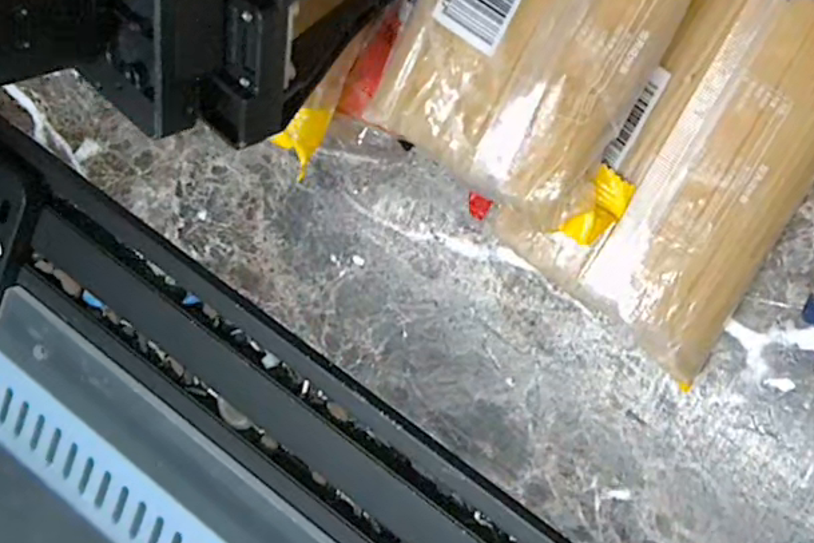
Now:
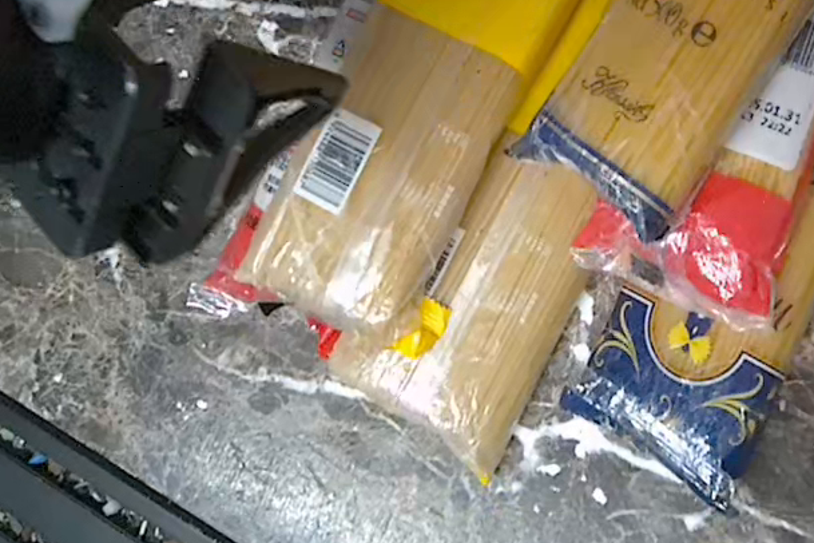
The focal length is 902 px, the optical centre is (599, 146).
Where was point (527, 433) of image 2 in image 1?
[751, 337]
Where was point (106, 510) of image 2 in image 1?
[265, 363]
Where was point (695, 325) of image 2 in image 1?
out of view
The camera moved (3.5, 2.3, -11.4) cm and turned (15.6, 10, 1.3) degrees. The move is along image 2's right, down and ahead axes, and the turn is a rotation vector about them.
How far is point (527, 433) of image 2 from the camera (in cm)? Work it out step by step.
Match in image 1: (751, 337)
Lens distortion: small, but non-square pixels can throw off triangulation
Estimated depth ≈ 40.3 cm
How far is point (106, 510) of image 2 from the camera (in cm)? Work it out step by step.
Match in image 1: (265, 363)
Lens distortion: small, but non-square pixels can throw off triangulation
Estimated depth ≈ 42.9 cm
